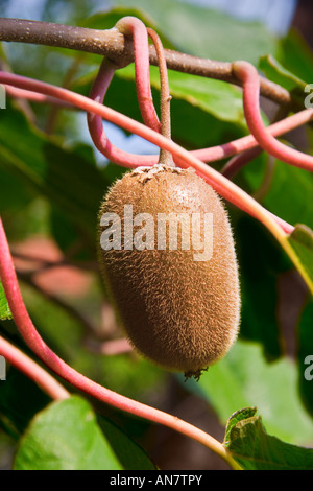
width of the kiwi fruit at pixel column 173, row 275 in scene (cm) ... 4.3
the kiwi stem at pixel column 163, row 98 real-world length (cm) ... 4.4
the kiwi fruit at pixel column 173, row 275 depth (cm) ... 28.9
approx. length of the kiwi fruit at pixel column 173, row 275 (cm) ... 7.0
